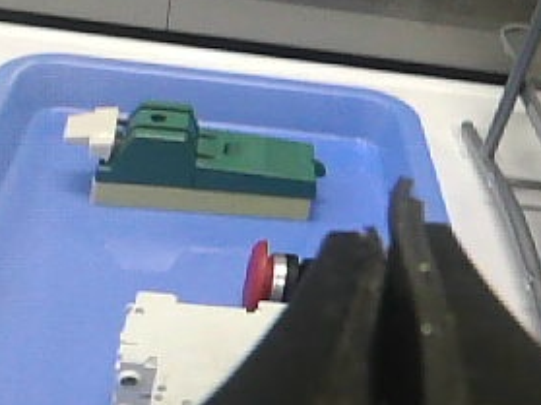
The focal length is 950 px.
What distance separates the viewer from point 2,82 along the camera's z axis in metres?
0.579

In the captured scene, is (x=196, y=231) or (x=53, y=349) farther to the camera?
(x=196, y=231)

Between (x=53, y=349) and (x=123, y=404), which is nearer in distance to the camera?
(x=123, y=404)

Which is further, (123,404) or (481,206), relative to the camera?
(481,206)

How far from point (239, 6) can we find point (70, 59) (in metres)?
0.150

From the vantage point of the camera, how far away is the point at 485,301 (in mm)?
97

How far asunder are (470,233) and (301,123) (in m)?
0.136

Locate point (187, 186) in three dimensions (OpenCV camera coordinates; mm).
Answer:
(-45, -9, 532)

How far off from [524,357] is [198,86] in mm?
542

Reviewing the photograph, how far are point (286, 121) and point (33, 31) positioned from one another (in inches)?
8.28

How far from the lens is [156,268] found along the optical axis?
50.0 cm

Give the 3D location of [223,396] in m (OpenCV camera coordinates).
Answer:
(-0.004, 0.016, 0.084)

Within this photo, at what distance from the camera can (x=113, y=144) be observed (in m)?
0.524

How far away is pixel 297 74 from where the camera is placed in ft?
2.316

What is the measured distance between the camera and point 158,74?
0.614 metres

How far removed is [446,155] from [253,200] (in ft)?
0.542

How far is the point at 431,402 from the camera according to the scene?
0.265ft

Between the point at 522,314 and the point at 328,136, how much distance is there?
0.185 meters

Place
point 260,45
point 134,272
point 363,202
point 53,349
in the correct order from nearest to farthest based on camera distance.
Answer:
point 53,349 < point 134,272 < point 363,202 < point 260,45

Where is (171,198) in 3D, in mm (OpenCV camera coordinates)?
(-54, -3, 536)

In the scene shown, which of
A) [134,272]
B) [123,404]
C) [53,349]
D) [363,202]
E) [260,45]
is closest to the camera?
[123,404]

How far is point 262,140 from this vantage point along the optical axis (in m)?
0.558

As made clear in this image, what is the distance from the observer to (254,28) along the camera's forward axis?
721 millimetres
